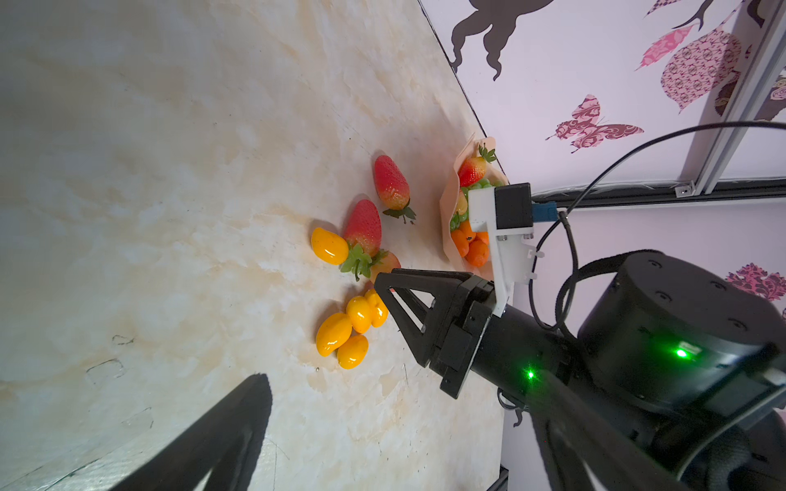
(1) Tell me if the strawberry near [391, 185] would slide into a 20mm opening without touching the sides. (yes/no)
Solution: no
